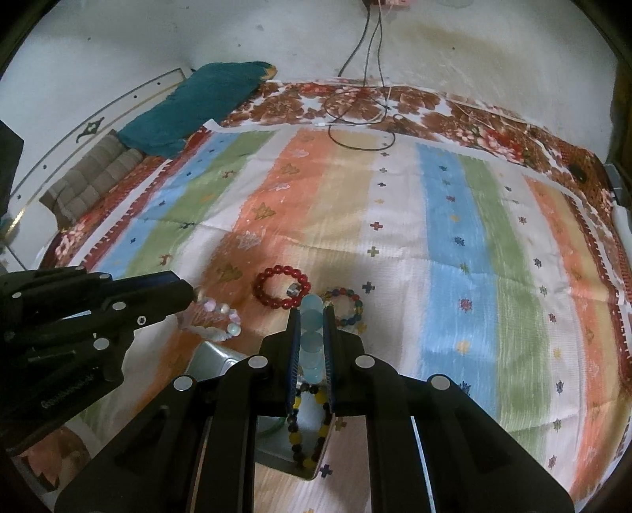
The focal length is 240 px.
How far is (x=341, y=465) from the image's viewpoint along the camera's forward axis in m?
0.176

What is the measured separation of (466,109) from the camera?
606 mm

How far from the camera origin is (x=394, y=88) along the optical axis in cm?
69.0

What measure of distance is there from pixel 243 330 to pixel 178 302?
17.6 centimetres

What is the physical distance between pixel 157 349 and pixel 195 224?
0.230 m

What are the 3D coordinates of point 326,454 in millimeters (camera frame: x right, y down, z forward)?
(12, 197, 186)

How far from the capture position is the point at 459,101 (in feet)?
2.050

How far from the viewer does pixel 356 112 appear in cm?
64.5

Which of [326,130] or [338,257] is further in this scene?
[326,130]

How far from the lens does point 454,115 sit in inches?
23.90

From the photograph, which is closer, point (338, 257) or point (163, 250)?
point (338, 257)

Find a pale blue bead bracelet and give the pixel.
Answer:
(312,339)

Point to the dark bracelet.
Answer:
(306, 434)

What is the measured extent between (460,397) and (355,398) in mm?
34

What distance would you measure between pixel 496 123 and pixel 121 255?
1129 millimetres

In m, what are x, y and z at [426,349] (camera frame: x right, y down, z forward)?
(0.130, 0.106, 0.248)

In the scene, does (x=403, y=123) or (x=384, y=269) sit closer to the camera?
(x=384, y=269)

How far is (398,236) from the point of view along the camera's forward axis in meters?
0.354

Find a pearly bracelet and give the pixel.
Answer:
(215, 321)

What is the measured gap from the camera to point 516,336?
23.5cm
